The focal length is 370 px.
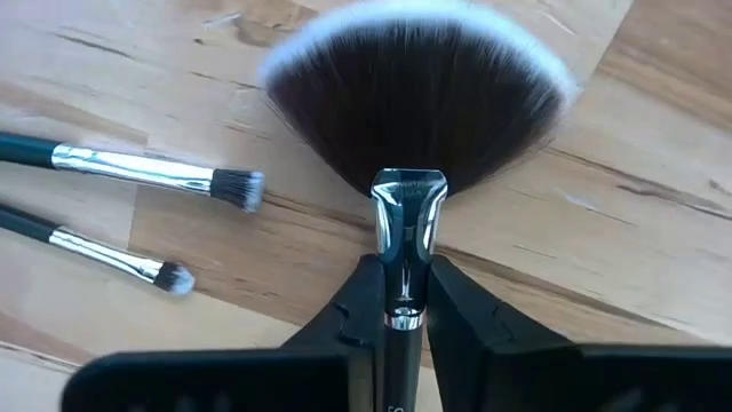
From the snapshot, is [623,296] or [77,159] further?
[623,296]

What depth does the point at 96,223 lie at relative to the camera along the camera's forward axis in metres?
0.09

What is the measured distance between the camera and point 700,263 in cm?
10.3

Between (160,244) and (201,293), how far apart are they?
0.02 meters

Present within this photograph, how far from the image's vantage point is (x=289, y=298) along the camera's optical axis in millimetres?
100

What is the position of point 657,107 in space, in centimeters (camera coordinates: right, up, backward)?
(6.8, 2.4, -8.8)

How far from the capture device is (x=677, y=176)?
94mm

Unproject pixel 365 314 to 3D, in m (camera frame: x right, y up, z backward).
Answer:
(-0.001, -0.020, -0.070)

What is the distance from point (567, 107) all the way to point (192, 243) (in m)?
0.10

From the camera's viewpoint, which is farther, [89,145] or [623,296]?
[623,296]

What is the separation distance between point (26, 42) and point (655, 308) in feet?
0.56

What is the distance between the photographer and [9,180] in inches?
3.40

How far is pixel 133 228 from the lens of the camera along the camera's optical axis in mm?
91

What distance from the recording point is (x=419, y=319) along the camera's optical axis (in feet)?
0.32

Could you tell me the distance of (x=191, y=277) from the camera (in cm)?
9.7

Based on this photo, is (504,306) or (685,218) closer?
(504,306)

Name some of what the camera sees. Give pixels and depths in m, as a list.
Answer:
- fan brush [418,96]: 0.087 m
- silver ferrule [406,245]: 0.090 m

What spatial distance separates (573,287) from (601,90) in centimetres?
5.3
